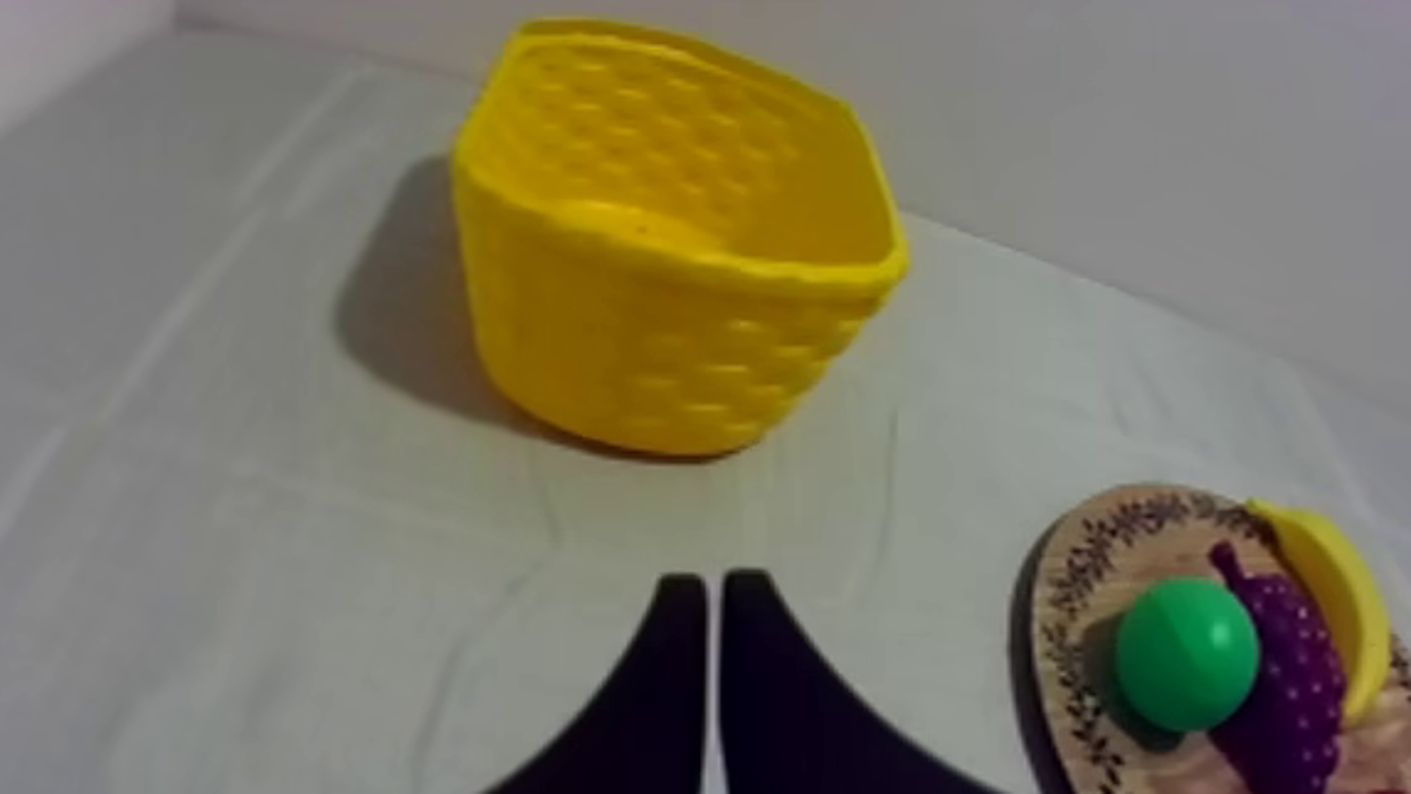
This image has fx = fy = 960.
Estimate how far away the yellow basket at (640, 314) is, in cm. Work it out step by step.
Actual size ≈ 17.7 cm
Edge pixels: (452, 161), (858, 328)
Apparent size = √((858 - 452)² + (328 - 161)²) = 439 px
Depth = focal length · actual size / apparent size = 960 · 17.7 / 439 = 38.7 cm
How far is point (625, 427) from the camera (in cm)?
41.4
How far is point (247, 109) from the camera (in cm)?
57.5
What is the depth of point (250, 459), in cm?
36.9
